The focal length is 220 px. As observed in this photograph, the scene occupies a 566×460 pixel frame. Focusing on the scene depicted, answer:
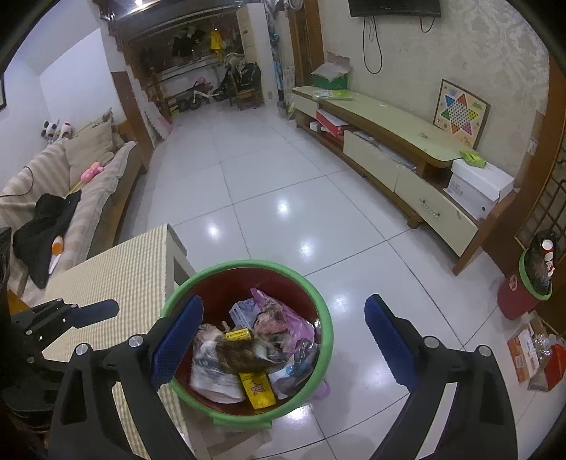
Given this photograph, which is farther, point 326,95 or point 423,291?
point 326,95

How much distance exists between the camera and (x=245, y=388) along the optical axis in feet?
0.885

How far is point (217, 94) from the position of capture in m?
3.487

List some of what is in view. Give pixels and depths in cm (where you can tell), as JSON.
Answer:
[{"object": "long low TV cabinet", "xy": [389, 141], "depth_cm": 89.2}, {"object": "pink toy", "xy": [91, 172]}, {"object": "tiled floor", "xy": [283, 184], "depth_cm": 130.0}, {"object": "black garment", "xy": [42, 230]}, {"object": "star-shaped board game", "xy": [460, 113]}, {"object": "brown wrapper", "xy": [240, 354], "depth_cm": 27.9}]

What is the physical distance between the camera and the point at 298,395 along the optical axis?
8.01 inches

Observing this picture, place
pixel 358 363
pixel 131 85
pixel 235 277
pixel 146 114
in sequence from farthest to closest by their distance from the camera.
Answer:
pixel 146 114 → pixel 131 85 → pixel 358 363 → pixel 235 277

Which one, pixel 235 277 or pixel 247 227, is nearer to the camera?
pixel 235 277

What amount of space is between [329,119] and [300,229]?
0.813 metres

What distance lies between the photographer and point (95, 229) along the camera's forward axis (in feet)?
2.545

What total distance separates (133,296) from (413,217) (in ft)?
3.649

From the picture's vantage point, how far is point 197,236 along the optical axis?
1.091 metres

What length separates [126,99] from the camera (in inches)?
56.58

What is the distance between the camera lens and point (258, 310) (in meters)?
0.394

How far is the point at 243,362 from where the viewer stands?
0.894 feet

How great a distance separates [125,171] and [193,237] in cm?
88.5

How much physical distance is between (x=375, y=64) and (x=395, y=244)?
1266 millimetres

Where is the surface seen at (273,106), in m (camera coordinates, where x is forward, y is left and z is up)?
(2.631, 0.129, 1.836)

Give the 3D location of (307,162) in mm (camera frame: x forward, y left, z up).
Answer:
(1447, -166, 527)
